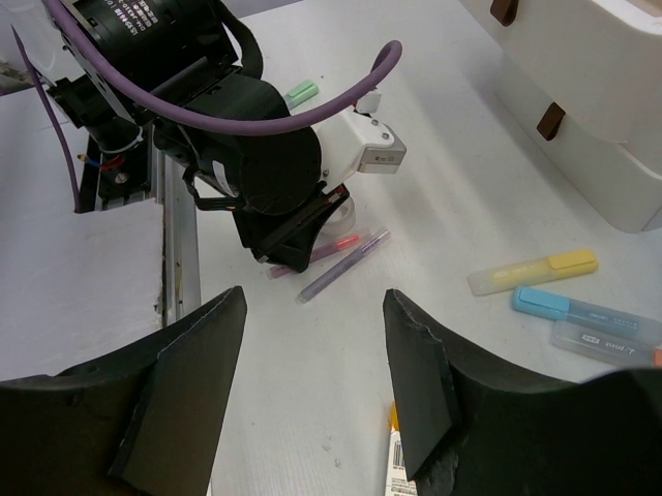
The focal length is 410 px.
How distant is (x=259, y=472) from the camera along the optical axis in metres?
0.333

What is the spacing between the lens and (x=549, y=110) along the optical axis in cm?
42.9

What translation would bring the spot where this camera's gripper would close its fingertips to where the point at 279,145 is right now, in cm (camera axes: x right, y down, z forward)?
(-2.2, -7.6, 7.0)

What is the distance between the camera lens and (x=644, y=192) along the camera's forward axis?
35.8 cm

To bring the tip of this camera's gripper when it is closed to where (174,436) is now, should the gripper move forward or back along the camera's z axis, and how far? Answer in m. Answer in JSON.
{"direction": "back", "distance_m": 0.065}

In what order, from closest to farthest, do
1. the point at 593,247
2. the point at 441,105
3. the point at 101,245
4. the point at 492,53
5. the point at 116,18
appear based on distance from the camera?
the point at 116,18 < the point at 593,247 < the point at 101,245 < the point at 441,105 < the point at 492,53

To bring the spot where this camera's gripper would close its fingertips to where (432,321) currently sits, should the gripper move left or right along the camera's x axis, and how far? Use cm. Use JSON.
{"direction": "right", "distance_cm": 3.4}

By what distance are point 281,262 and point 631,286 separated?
0.326m

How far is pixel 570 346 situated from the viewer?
34.4cm

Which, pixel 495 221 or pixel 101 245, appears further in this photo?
pixel 101 245

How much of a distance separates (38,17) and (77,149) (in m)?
0.252

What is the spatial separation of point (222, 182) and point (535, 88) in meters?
0.395

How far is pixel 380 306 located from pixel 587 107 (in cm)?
23.4

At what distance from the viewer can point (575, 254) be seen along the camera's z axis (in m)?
0.379

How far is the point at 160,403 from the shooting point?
7.8cm

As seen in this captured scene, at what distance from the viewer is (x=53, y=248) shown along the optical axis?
0.508 m

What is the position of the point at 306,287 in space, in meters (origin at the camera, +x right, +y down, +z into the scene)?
(-0.025, 0.035, 0.417)

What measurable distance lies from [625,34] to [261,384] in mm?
368

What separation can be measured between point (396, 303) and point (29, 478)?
10.0cm

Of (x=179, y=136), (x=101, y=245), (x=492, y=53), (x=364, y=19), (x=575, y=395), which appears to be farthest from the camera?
(x=364, y=19)

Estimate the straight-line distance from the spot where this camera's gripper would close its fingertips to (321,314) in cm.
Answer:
25.6

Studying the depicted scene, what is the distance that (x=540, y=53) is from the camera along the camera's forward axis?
1.002ft

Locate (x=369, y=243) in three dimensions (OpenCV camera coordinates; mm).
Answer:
(41, -12, 436)

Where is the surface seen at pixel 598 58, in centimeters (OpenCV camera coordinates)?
(16.9, -12.4, 25.3)

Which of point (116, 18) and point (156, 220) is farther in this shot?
point (156, 220)

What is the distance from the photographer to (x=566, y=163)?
43.9 centimetres

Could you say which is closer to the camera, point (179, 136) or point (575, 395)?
point (575, 395)
